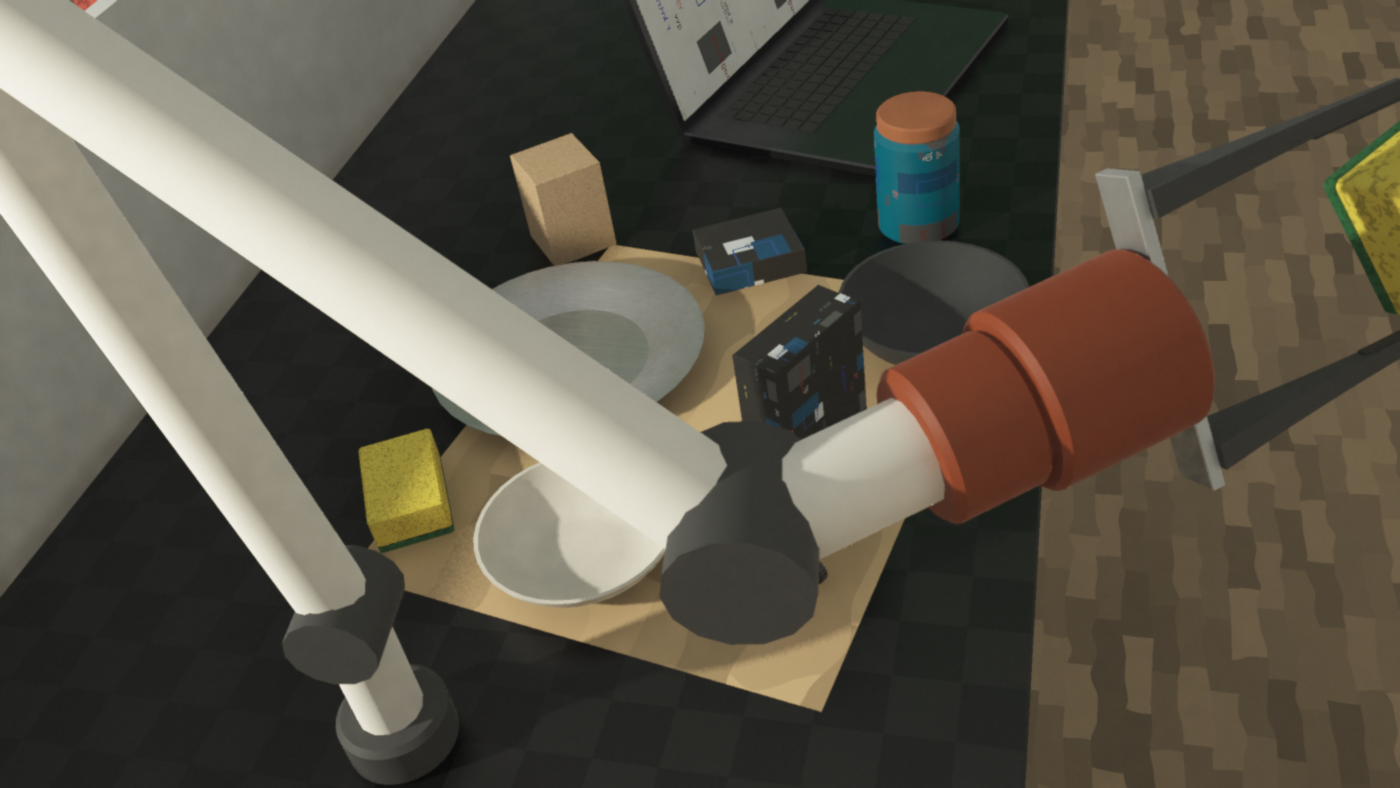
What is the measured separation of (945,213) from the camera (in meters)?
1.140

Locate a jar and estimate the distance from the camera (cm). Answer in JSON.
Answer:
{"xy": [917, 167], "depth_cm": 110.3}

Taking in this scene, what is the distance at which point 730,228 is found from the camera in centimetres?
117.5

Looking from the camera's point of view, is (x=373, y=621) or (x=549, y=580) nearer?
(x=373, y=621)

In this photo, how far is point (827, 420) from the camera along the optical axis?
86.1 cm

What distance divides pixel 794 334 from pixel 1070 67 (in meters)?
2.362

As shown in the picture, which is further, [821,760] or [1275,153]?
[821,760]

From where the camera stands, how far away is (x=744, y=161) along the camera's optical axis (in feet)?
4.299

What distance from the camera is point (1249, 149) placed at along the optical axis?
475mm

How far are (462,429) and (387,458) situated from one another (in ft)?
0.273

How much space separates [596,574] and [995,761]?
0.301 metres

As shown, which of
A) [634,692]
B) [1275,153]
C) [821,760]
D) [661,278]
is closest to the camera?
[1275,153]

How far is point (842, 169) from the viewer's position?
1.270m

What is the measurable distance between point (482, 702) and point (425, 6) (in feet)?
3.500

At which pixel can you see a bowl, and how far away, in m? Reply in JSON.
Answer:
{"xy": [558, 543], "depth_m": 0.937}

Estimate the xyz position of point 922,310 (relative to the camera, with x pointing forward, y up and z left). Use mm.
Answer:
(1084, 70, -187)

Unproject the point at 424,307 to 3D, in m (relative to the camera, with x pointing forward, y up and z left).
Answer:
(0.451, 0.030, 0.096)

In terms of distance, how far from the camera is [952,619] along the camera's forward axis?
0.845 metres

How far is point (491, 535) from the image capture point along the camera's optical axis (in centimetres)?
92.7
